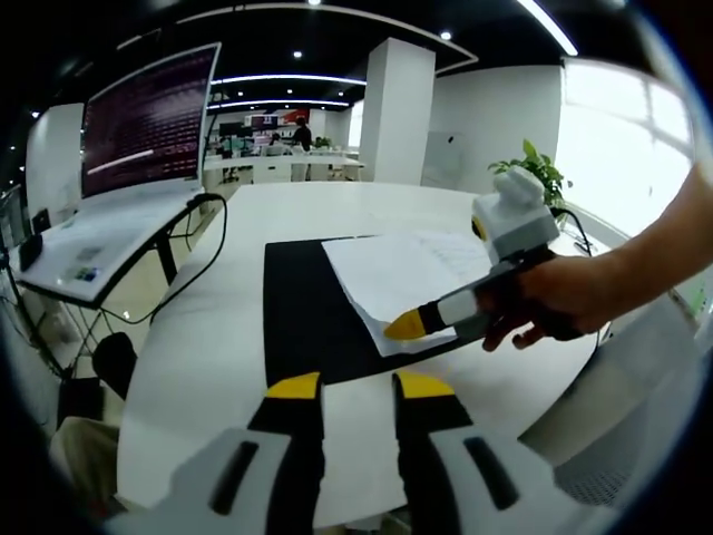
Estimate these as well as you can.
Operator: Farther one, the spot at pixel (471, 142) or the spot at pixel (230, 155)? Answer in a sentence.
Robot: Comparing how far the spot at pixel (471, 142) and the spot at pixel (230, 155) are from the camera, the farther is the spot at pixel (230, 155).
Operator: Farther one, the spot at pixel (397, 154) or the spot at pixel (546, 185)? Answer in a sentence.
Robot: Comparing how far the spot at pixel (397, 154) and the spot at pixel (546, 185) are from the camera, the farther is the spot at pixel (397, 154).
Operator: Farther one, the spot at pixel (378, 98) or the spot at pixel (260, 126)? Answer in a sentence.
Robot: Comparing how far the spot at pixel (378, 98) and the spot at pixel (260, 126) are from the camera, the farther is the spot at pixel (260, 126).
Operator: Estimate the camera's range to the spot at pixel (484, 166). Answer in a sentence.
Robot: From where the picture was taken, the spot at pixel (484, 166) is about 8.6 ft away.
